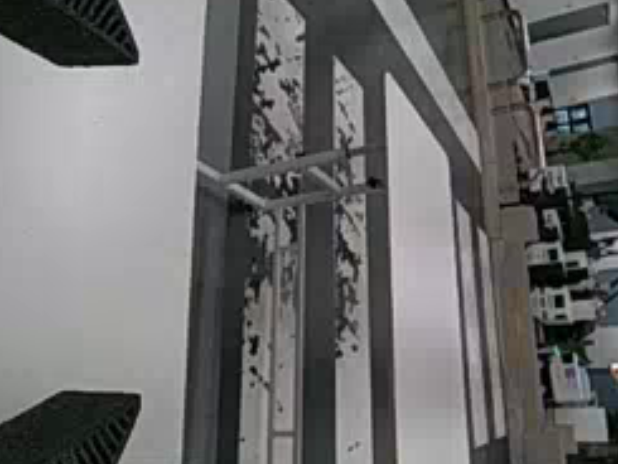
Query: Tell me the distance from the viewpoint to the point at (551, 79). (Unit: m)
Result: The distance between the lens and the point at (551, 79) is 11.371 m.
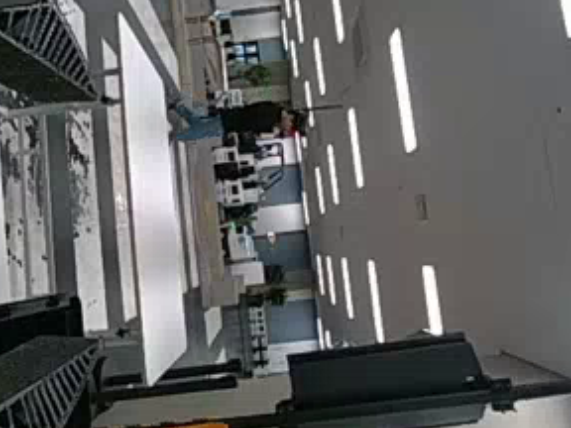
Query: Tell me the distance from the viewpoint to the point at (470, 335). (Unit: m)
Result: The distance between the lens and the point at (470, 335) is 3.564 m.
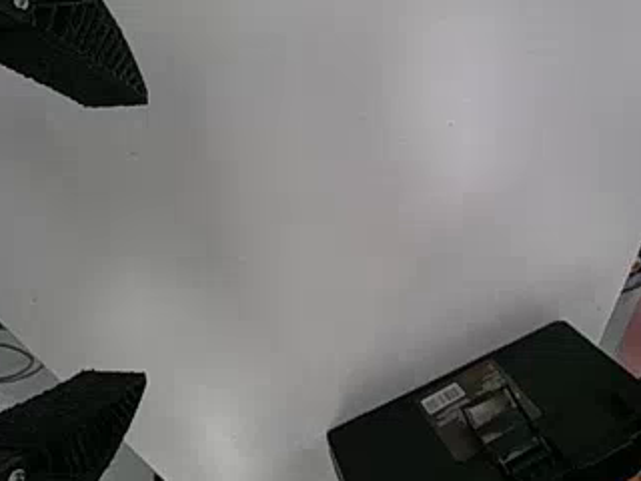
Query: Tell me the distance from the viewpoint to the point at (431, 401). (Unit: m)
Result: The distance between the lens and the point at (431, 401) is 0.488 m.
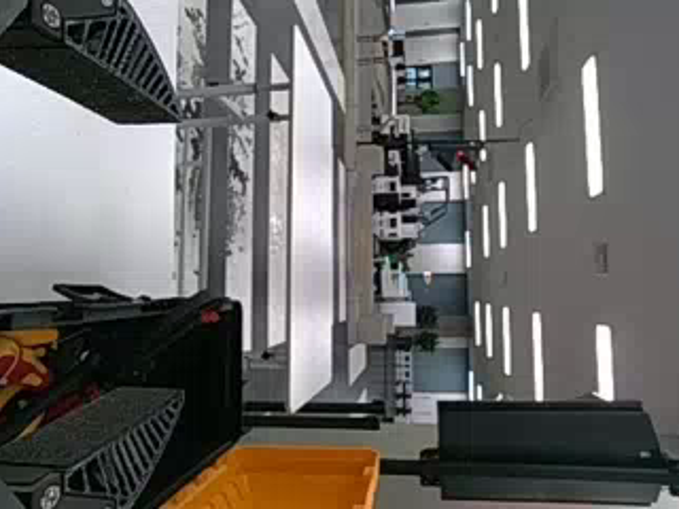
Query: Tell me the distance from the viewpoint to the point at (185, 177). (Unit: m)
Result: The distance between the lens and the point at (185, 177) is 2.171 m.
